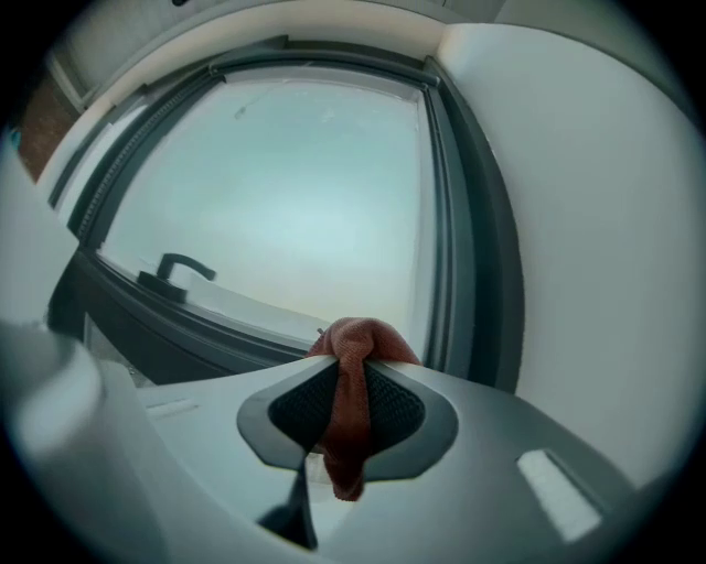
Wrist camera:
Depth to the point at (446, 343), please.
Estimated at 16.0 centimetres.

Where along the depth axis is the point at (217, 167), counting from the camera?
24.7 centimetres.

How far away from the viewer does the point at (393, 163) sit?
Estimated at 30.1 centimetres.

What's the camera depth reading for the point at (209, 304)?
Around 20.3 centimetres.

The point at (268, 301) — depth?
It's 21.9 centimetres away.

depth from camera for the point at (211, 286)
About 20.9 centimetres.

camera to the point at (215, 263) distance pls
It's roughly 21.7 centimetres from the lens.

Find the real distance, not the image one, between the point at (211, 286) and the point at (446, 343).
About 32.3 centimetres, straight-line.

